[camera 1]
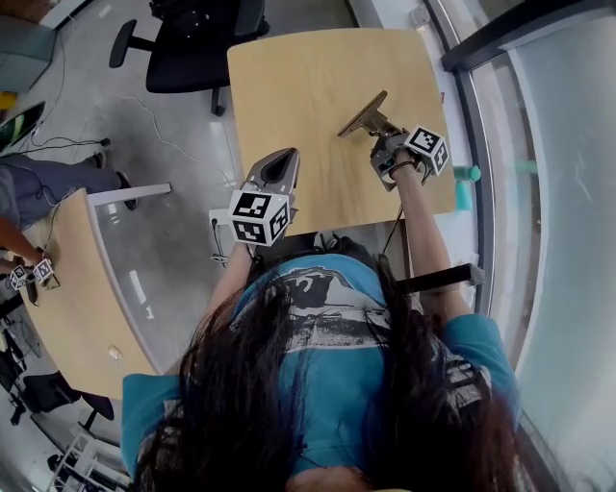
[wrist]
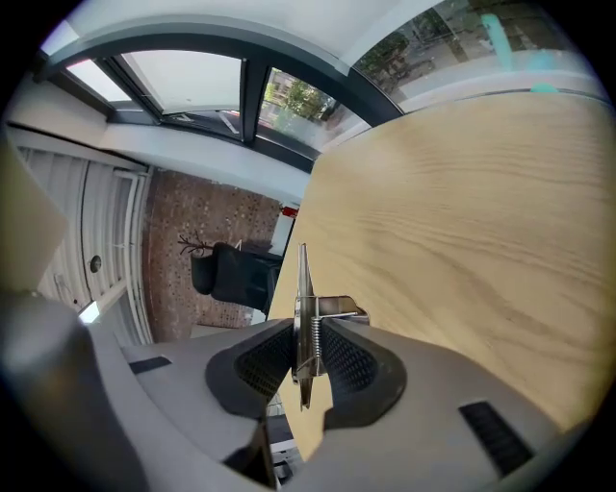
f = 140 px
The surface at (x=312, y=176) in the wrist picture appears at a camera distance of 38.0 cm.
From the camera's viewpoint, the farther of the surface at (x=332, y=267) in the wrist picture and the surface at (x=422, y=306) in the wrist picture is the surface at (x=332, y=267) in the wrist picture.
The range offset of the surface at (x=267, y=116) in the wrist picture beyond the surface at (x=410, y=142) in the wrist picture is 76.6 cm.
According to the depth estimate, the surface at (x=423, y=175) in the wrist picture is 11.3 cm from the camera.
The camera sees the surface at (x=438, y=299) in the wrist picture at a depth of 8.7 cm.
